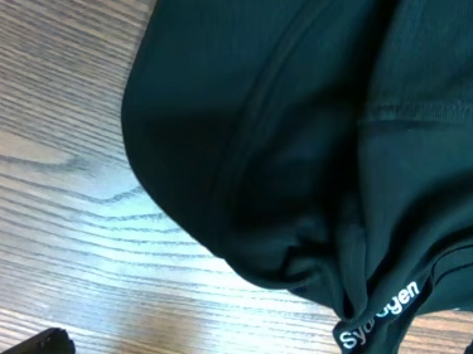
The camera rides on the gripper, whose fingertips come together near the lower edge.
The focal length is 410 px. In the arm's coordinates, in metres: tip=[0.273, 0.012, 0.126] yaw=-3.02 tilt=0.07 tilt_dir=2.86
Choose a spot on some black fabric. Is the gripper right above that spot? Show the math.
Black fabric: at (385, 141)
Spot straight below the gripper: (253, 157)
Offset right in the image ≈ 0.061 m
Offset up in the image ≈ 0.014 m
Image right, in the arm's axes = (cos(yaw), sin(yaw)) = (cos(-3.02), sin(-3.02)) = (-0.993, -0.121)
Image up, in the arm's axes = (-sin(yaw), cos(yaw)) = (0.121, -0.993)
Move = offset right × image right + offset up × image up = 0.061 × (-0.993, -0.121) + 0.014 × (0.121, -0.993) = (-0.059, -0.021) m
Target = tip + move = (0.273, 0.012) + (-0.059, -0.021) = (0.214, -0.009) m
Distance to move = √((-0.059)² + (-0.021)²) = 0.063 m
Lined up (within 0.02 m)? 0.063 ≥ 0.02, so no
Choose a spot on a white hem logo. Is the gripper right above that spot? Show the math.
White hem logo: at (351, 338)
Spot straight below the gripper: (253, 157)
Offset right in the image ≈ 0.048 m
Offset up in the image ≈ -0.081 m
Image right, in the arm's axes = (cos(yaw), sin(yaw)) = (cos(-3.02), sin(-3.02)) = (-0.993, -0.121)
Image up, in the arm's axes = (-sin(yaw), cos(yaw)) = (0.121, -0.993)
Move = offset right × image right + offset up × image up = 0.048 × (-0.993, -0.121) + (-0.081) × (0.121, -0.993) = (-0.057, 0.075) m
Target = tip + move = (0.273, 0.012) + (-0.057, 0.075) = (0.216, 0.087) m
Distance to move = √((-0.057)² + 0.075²) = 0.094 m
Lined up (within 0.02 m)? 0.094 ≥ 0.02, so no
